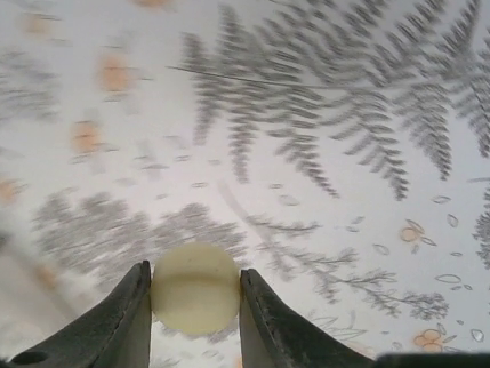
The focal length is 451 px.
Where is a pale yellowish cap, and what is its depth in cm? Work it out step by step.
Pixel: (194, 289)
Edge pixels: (196, 243), (196, 336)
Span in the image = 336 − 243 = 93 px
Actual span ≈ 3.0 cm
Depth = focal length × actual span / span in the image = 451 × 3.0 / 93 = 14.5 cm
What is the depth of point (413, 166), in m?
0.20
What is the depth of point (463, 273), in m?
0.21
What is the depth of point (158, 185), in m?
0.23
